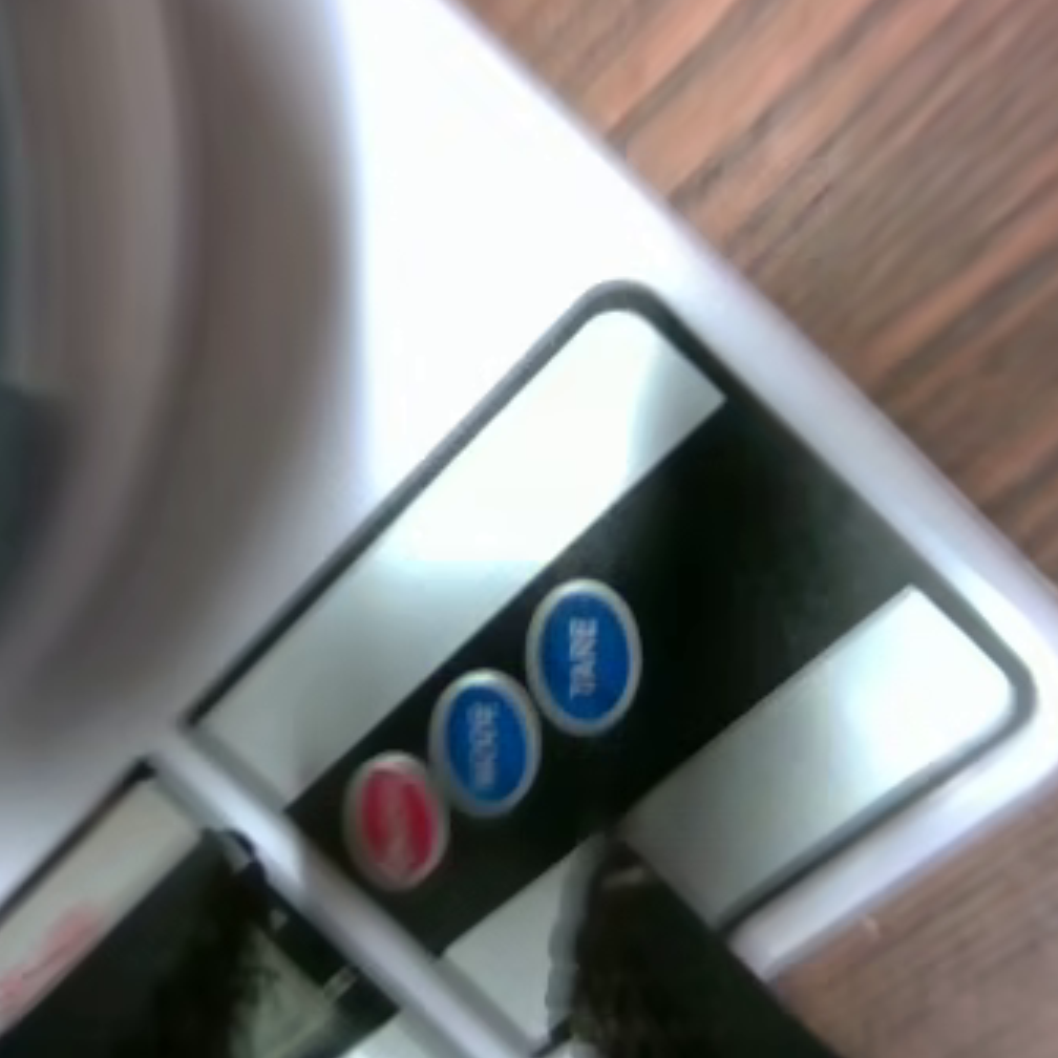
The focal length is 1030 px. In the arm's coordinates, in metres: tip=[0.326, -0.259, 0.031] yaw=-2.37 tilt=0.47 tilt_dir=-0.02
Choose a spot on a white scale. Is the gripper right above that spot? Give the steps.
White scale: pixel (555, 584)
Spot straight below the gripper: (466, 825)
Error right in the picture ≈ 0.010 m
Error up in the picture ≈ 0.027 m
Picture right, in the arm's axes = (cos(yaw), sin(yaw)) = (cos(-2.37), sin(-2.37)) = (-0.717, -0.697)
Picture up, in the arm's axes = (-sin(yaw), cos(yaw)) = (0.697, -0.717)
Move = error right × picture right + error up × picture up = 0.010 × (-0.717, -0.697) + 0.027 × (0.697, -0.717) = (0.012, -0.026) m
Goal = tip + move = (0.326, -0.259) + (0.012, -0.026) = (0.338, -0.285) m
Distance to move = √(0.012² + (-0.026)²) = 0.029 m
Lined up (within 0.02 m)? 0.029 ≥ 0.02, so no
